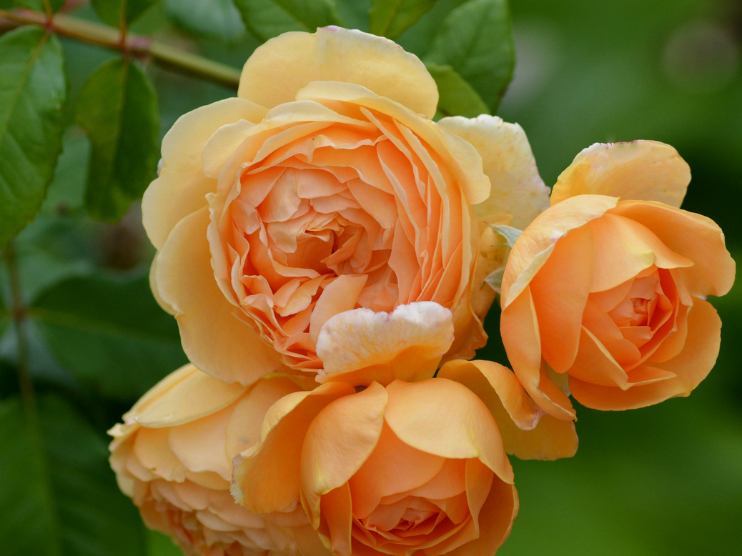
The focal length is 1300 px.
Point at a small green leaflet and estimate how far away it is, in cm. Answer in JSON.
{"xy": [8, 134], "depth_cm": 28.9}
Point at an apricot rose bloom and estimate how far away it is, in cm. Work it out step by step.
Pixel: (327, 208)
Edges: (150, 274), (522, 135)
Size in pixels = sqrt((522 - 150)^2 + (274 - 135)^2) = 397 px
True size: about 8.0 cm
Distance = focal length * true size / size in pixels = 1300 * 8.0 / 397 = 26.2 cm
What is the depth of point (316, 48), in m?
0.267
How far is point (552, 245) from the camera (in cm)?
24.7
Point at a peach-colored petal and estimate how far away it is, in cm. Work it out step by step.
Pixel: (337, 65)
Edges: (247, 62), (432, 78)
Size in pixels = sqrt((432 - 247)^2 + (78 - 62)^2) = 186 px
True size: about 3.8 cm
Distance = focal length * true size / size in pixels = 1300 * 3.8 / 186 = 26.6 cm
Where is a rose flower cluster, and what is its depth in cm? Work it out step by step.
Pixel: (393, 324)
Edges: (129, 495), (671, 148)
Size in pixels = sqrt((671 - 129)^2 + (495 - 148)^2) = 644 px
True size: about 12.9 cm
Distance = focal length * true size / size in pixels = 1300 * 12.9 / 644 = 26.0 cm
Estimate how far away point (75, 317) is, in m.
0.365
